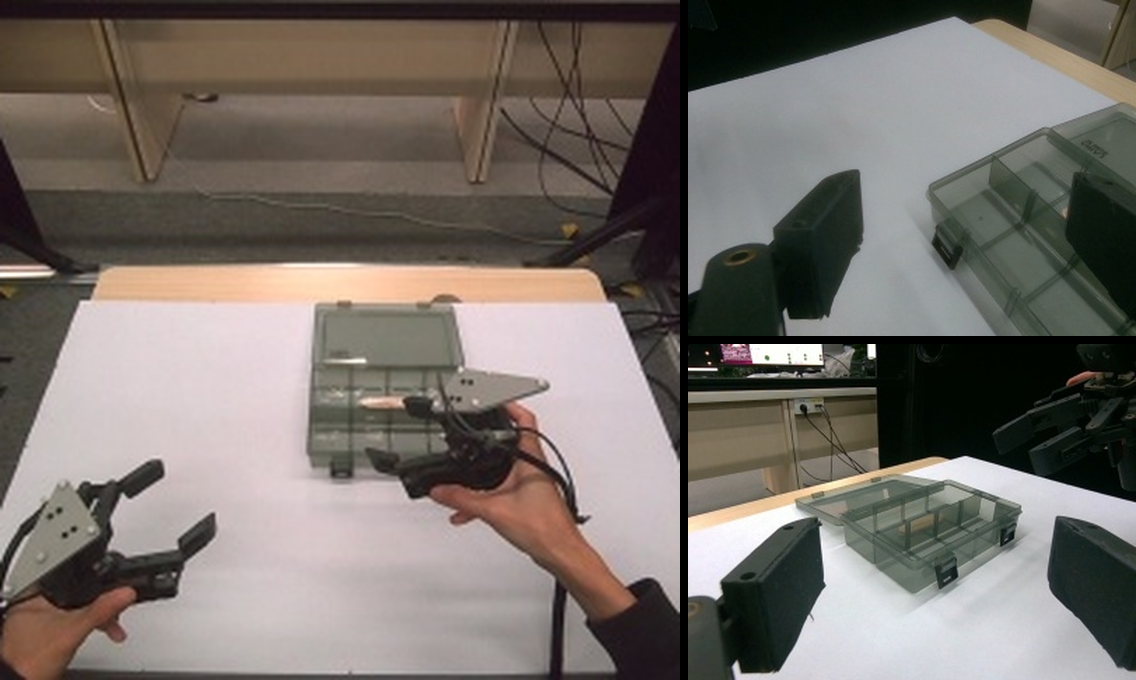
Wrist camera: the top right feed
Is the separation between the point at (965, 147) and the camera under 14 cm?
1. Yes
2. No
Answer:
2
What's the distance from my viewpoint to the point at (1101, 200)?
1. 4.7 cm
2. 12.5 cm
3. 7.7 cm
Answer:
3
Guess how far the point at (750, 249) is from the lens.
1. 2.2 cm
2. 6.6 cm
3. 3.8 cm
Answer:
2
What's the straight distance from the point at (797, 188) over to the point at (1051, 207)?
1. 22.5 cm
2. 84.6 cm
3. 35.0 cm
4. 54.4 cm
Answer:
1
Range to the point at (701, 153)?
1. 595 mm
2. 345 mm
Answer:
2
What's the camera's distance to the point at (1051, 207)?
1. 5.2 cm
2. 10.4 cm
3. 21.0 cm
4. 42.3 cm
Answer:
3
